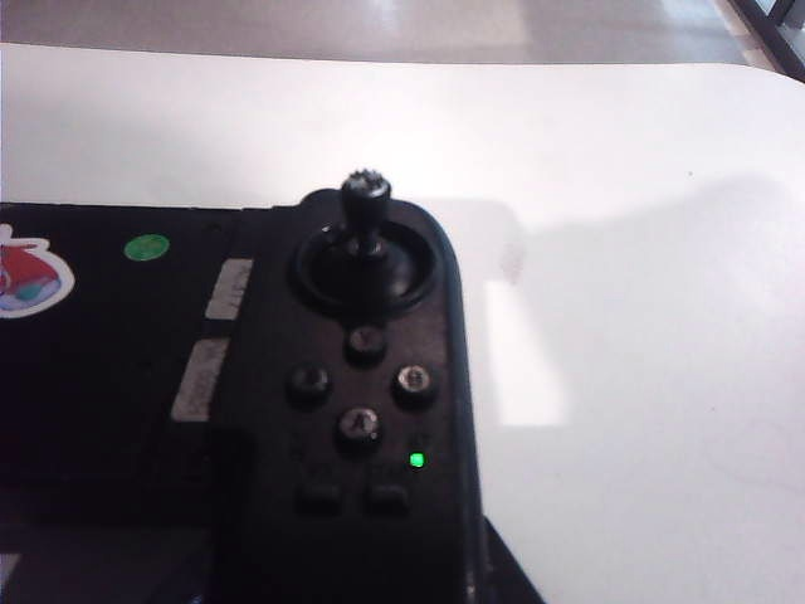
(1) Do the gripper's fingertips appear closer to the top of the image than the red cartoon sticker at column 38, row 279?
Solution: No
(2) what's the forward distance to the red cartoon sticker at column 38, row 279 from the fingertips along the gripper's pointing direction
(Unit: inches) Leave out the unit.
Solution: 1.6
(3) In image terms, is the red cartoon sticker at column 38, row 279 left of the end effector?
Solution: Yes
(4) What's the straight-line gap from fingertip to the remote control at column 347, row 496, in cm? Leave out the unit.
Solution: 1.9
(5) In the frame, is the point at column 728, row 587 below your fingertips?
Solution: Yes
